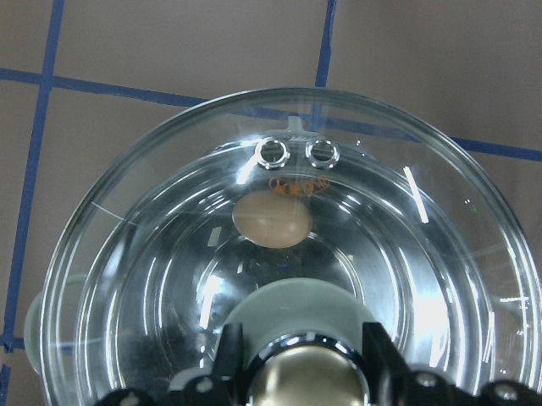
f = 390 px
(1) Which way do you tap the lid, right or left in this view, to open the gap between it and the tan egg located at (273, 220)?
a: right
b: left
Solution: a
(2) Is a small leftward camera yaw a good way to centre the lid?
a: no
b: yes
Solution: a
